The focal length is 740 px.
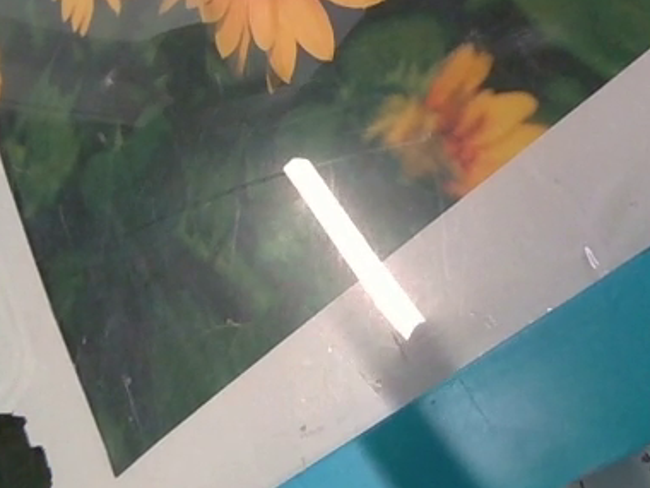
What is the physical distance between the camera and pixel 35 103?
0.205 metres

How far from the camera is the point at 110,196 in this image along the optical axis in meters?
0.185

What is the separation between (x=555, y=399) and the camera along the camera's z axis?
0.360ft

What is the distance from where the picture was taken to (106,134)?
184 mm

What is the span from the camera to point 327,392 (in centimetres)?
14.2

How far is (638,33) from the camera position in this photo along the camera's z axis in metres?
0.101

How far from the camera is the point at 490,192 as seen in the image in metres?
0.118

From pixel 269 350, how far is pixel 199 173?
0.137 feet

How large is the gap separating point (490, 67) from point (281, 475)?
89mm

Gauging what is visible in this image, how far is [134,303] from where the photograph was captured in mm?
180

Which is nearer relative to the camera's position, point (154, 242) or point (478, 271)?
point (478, 271)

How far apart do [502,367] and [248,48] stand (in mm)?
82

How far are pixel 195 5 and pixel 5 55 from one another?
8.5cm

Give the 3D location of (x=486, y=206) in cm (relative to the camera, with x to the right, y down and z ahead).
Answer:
(2.7, -0.6, 11.9)

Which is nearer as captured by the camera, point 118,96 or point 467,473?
point 467,473

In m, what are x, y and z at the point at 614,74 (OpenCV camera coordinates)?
(0.042, -0.025, 0.103)

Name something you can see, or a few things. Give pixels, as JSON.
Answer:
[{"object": "glass", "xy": [351, 247]}]

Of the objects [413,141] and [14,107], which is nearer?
[413,141]
